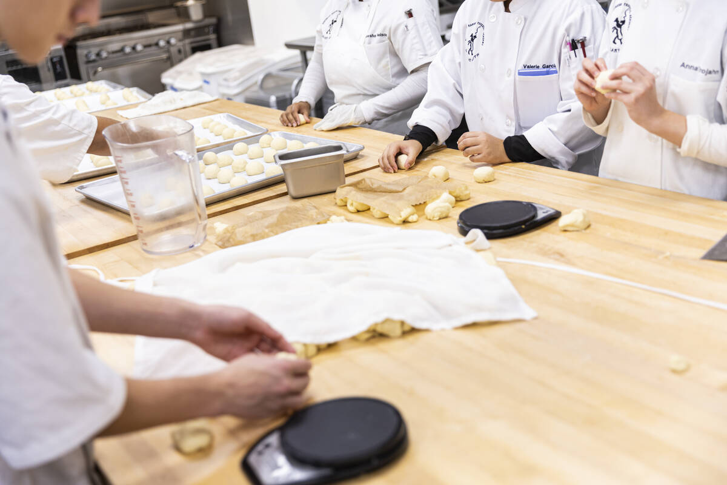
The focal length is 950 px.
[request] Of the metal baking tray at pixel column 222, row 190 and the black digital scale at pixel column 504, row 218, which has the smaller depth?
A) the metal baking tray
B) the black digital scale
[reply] B
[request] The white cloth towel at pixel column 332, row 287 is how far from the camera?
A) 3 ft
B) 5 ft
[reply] B
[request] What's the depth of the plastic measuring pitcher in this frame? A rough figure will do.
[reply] 6 ft
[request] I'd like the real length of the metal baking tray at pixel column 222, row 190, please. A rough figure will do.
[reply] 2 ft
